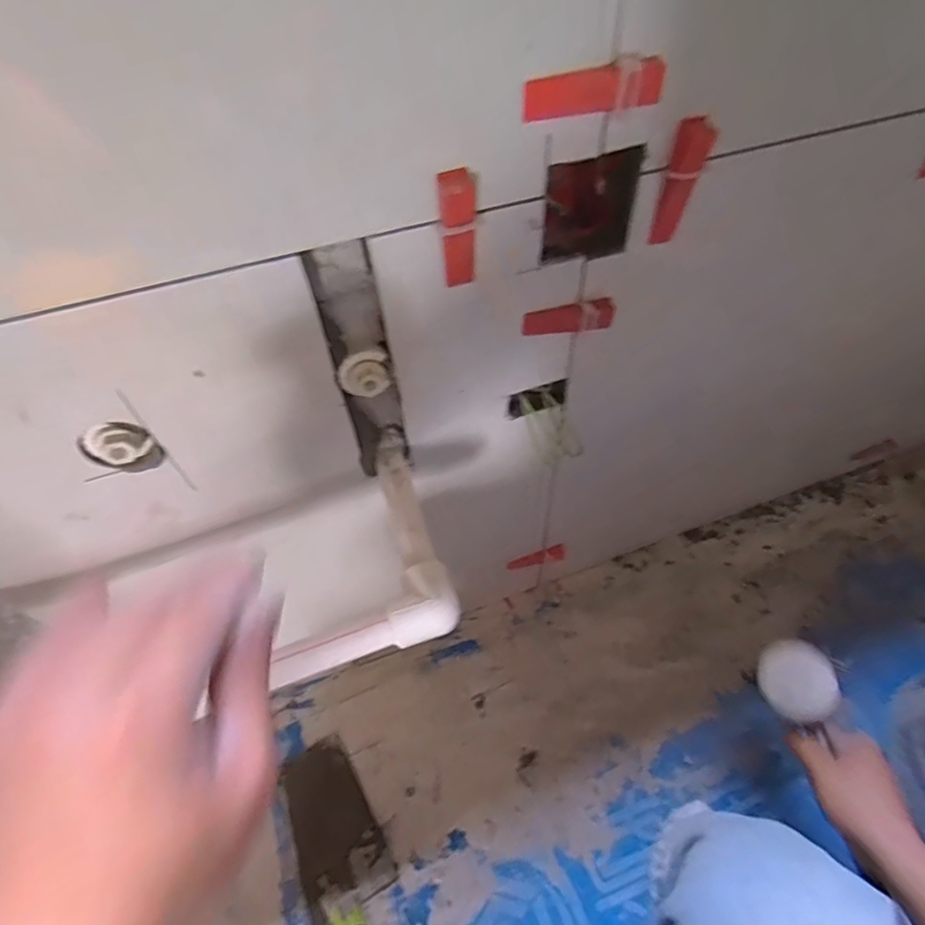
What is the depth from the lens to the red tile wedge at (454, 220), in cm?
33.3
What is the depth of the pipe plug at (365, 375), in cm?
39.2
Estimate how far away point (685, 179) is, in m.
0.355
